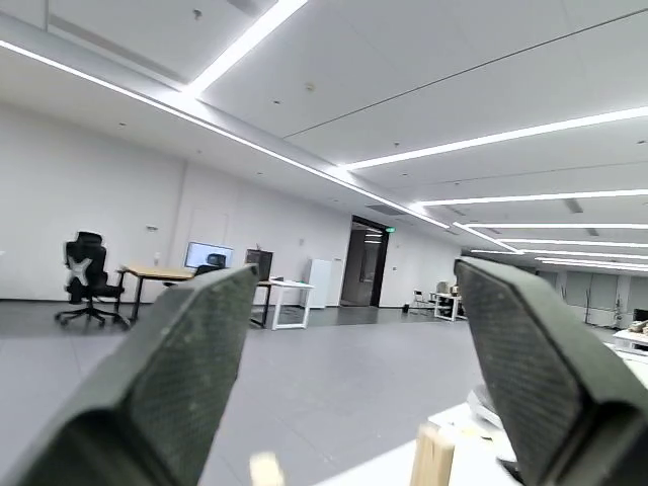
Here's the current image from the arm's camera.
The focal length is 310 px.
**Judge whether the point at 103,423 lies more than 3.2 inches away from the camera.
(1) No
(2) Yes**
1

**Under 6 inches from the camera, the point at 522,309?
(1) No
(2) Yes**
2

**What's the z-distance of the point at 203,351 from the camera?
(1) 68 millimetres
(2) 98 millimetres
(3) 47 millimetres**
1

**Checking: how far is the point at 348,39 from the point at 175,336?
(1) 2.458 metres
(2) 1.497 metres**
1

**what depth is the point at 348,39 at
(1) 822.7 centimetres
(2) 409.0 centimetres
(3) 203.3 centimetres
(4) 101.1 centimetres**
3

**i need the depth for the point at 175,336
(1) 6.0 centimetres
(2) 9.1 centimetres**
1

